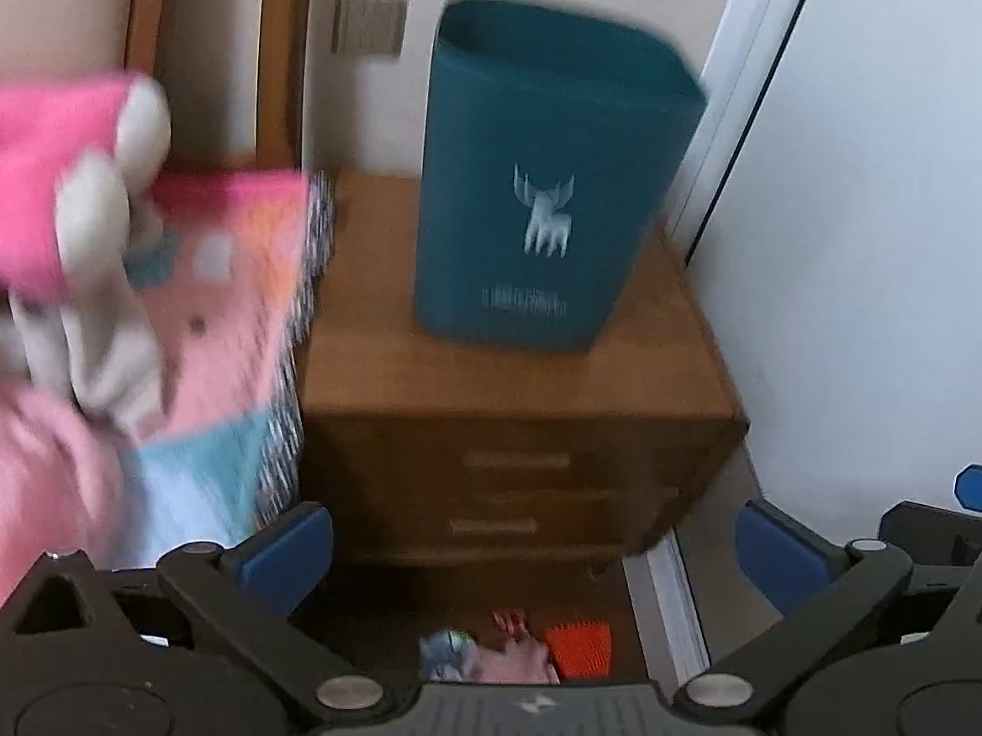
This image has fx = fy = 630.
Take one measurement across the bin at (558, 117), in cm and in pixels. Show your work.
Real span ≈ 19.8 cm
Opposite edges: (423, 163), (666, 190)
Apparent span = sqrt((666 - 423)^2 + (190 - 163)^2) = 244 px
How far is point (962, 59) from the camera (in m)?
0.41
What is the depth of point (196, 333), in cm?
53.7
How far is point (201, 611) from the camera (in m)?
0.07
